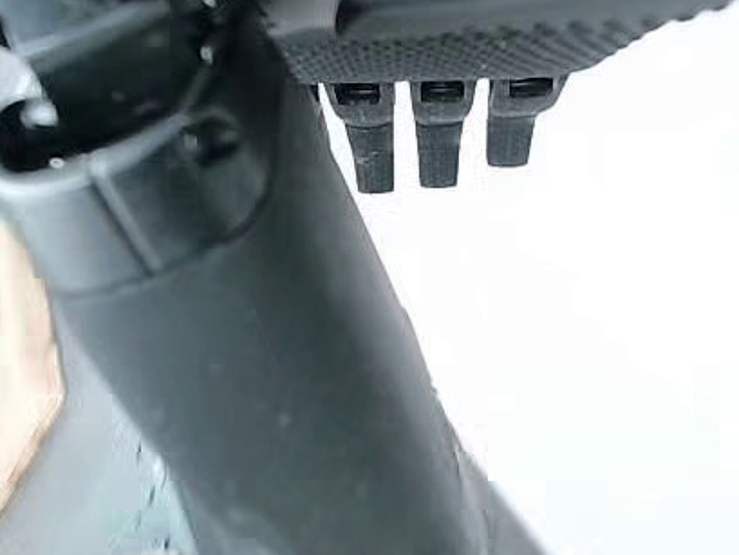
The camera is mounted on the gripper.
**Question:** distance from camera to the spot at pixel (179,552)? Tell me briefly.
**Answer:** 42.1 centimetres or so.

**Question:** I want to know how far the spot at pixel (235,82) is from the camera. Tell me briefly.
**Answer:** Looks like 5.6 centimetres.

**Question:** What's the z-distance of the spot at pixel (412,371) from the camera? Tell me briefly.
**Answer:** Close to 8.8 centimetres.

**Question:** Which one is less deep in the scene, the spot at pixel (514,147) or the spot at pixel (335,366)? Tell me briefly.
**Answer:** That's the spot at pixel (335,366).

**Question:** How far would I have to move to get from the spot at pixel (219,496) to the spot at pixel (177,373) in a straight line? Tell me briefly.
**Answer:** Straight line: 2.2 centimetres.

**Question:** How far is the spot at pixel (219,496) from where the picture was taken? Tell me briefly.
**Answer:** Approximately 7.8 centimetres.

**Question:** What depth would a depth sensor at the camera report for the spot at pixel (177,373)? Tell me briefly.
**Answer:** Roughly 6.7 centimetres.

